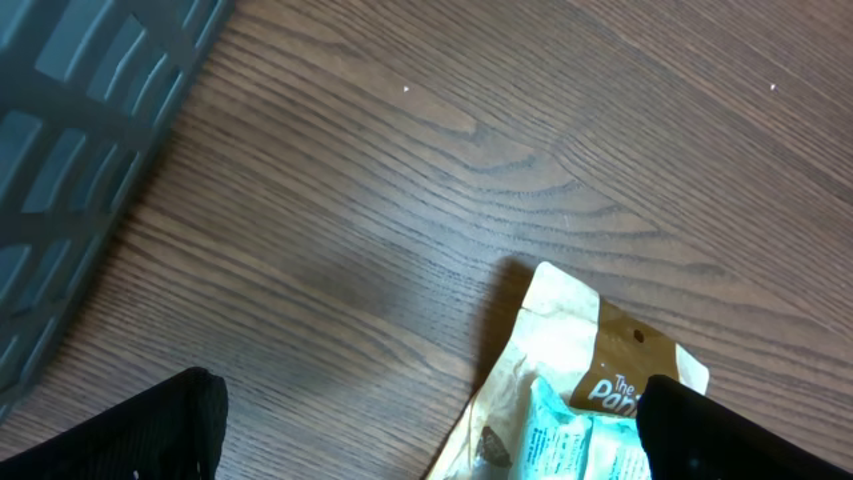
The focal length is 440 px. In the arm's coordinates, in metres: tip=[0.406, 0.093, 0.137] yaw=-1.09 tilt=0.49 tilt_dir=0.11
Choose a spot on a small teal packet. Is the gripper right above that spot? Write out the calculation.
Small teal packet: at (581, 446)
Where the gripper would land: (374, 299)
Offset right in the picture ≈ 0.099 m
Offset up in the picture ≈ -0.067 m
Picture right, in the arm's axes = (cos(yaw), sin(yaw)) = (cos(-1.09), sin(-1.09)) = (0.462, -0.887)
Picture up, in the arm's axes = (-sin(yaw), cos(yaw)) = (0.887, 0.462)
Move = offset right × picture right + offset up × picture up = 0.099 × (0.462, -0.887) + (-0.067) × (0.887, 0.462) = (-0.014, -0.119) m
Target = tip + move = (0.406, 0.093) + (-0.014, -0.119) = (0.392, -0.026) m
Length of the move = √((-0.014)² + (-0.119)²) = 0.120 m
Lined up (within 0.02 m)? 0.120 ≥ 0.02, so no
